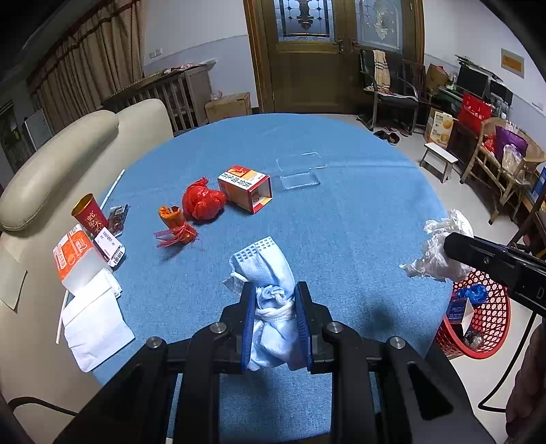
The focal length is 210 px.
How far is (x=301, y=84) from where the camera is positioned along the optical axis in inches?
82.39

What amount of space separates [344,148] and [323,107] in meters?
2.404

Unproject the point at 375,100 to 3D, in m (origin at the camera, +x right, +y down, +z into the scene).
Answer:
(1.054, -1.358, 1.621)

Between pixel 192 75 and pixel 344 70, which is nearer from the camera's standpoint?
pixel 192 75

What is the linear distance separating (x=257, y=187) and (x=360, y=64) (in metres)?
2.646

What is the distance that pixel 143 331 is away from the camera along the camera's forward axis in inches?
8.63

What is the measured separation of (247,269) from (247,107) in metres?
2.381

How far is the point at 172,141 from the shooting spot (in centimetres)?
62.7

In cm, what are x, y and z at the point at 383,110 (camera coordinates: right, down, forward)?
(146.1, -162.5, 211.9)

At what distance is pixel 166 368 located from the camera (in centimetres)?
5.9

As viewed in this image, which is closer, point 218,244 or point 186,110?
point 218,244

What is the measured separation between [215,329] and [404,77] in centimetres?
299.3

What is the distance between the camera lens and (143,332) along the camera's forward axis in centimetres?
21.9

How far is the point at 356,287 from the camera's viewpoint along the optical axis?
23.8 centimetres

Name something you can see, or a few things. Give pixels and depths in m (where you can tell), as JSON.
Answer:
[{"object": "orange box", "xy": [75, 256]}, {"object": "cream sofa", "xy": [68, 150]}, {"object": "open red-and-white carton", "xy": [246, 188], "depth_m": 0.313}, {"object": "red plastic bag", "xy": [203, 203], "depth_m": 0.313}, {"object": "crumpled blue face mask", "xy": [270, 269], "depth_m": 0.118}, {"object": "clear lid", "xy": [300, 179]}]

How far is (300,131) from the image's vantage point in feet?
1.785

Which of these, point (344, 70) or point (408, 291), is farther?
point (344, 70)

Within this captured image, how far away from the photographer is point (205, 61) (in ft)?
5.598
